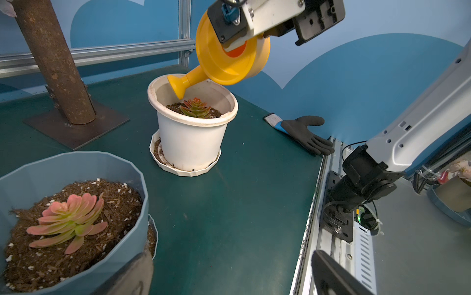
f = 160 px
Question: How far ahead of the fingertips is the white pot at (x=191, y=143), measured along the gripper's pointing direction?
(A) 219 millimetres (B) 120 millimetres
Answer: (A)

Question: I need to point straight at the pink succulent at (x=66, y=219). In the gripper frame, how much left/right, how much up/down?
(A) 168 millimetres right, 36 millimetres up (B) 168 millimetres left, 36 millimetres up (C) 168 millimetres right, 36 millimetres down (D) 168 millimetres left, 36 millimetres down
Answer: (D)

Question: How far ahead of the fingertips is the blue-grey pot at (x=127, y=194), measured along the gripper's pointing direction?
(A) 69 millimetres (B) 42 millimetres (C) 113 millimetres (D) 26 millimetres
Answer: (C)

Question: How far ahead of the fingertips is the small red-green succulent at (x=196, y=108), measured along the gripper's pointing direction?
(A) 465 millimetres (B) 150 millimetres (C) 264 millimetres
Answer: (C)

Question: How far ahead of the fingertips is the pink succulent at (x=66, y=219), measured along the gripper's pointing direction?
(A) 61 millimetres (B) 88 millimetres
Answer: (A)

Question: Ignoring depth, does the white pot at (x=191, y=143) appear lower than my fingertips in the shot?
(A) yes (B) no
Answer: (B)

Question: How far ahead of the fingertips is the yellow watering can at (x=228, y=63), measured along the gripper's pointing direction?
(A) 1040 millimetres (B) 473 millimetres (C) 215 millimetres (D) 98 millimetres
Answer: (C)

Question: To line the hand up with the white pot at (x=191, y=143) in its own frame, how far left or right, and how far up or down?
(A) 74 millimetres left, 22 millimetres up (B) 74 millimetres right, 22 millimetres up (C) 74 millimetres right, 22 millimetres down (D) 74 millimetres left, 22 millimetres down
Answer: (D)

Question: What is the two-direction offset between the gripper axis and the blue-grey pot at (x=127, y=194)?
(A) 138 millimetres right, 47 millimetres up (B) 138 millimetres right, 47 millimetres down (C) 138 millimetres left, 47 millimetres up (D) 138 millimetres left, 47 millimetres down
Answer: (D)

